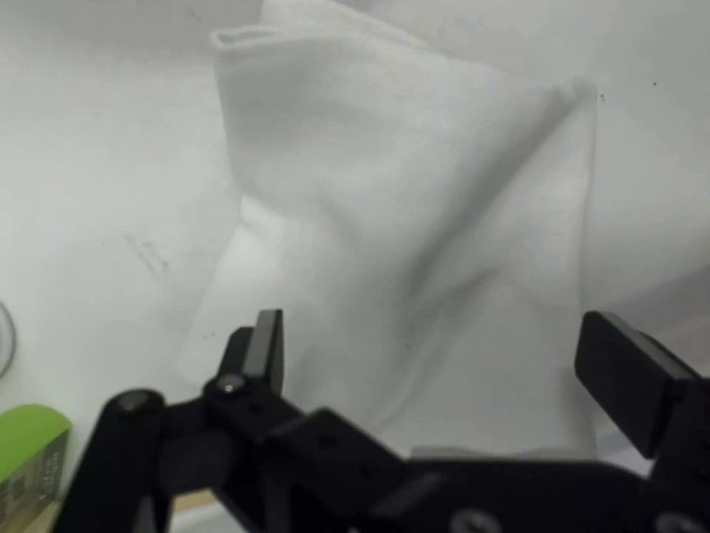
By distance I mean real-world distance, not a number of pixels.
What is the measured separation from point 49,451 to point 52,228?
9.0 centimetres

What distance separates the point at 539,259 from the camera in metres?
0.205

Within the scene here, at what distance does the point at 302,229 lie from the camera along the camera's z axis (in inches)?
7.31

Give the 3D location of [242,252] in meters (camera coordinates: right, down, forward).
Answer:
(-0.043, -0.005, 0.206)

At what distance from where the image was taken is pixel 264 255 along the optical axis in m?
0.200

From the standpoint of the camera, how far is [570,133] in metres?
0.203

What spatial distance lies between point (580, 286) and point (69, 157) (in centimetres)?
21.0

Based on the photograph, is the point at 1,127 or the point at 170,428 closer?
the point at 170,428

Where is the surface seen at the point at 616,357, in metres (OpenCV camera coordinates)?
(0.066, 0.023, 0.142)

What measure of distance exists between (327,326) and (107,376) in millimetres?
102

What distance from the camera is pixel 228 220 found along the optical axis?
220mm

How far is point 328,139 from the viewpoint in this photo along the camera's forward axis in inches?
6.57

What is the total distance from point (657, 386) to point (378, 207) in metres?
0.087

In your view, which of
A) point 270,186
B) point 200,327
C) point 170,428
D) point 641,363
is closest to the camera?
point 170,428

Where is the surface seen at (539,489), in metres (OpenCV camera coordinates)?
(0.028, 0.034, 0.083)

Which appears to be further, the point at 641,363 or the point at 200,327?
the point at 200,327

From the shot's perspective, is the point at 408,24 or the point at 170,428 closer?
the point at 170,428

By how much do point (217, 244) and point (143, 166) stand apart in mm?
45

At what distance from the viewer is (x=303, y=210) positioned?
0.599 feet

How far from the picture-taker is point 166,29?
0.716 feet

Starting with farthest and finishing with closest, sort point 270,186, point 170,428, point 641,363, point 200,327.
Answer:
point 200,327
point 270,186
point 641,363
point 170,428

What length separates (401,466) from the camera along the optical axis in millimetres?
84

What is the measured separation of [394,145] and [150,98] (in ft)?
0.382
